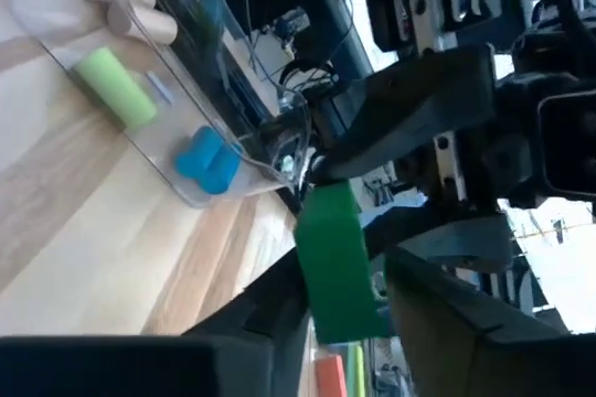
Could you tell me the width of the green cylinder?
2.7 cm

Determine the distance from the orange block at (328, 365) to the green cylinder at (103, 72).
39.7 cm

